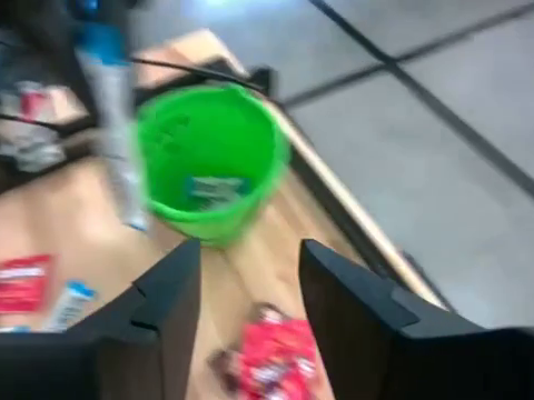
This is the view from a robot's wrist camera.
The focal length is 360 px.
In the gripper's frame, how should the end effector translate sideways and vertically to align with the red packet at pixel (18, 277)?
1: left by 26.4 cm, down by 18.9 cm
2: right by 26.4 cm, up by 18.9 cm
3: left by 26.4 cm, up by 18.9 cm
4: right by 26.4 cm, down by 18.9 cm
1
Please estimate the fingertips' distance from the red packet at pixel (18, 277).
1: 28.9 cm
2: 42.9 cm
2
